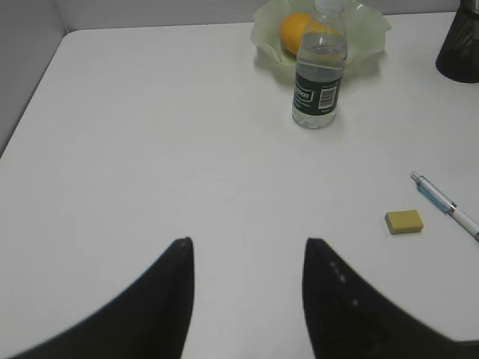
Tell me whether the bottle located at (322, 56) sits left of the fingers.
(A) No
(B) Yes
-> (A) No
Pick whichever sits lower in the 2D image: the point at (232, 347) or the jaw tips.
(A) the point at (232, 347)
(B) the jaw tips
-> (A) the point at (232, 347)
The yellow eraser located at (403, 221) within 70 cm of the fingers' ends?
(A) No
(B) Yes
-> (B) Yes
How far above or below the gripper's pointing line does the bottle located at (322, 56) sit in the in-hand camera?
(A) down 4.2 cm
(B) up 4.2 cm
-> (B) up 4.2 cm
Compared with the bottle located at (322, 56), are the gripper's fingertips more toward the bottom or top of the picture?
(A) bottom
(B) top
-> (A) bottom
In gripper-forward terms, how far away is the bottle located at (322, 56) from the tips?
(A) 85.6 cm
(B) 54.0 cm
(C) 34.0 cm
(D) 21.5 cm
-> (C) 34.0 cm
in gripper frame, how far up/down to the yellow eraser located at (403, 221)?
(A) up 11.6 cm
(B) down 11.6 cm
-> (B) down 11.6 cm
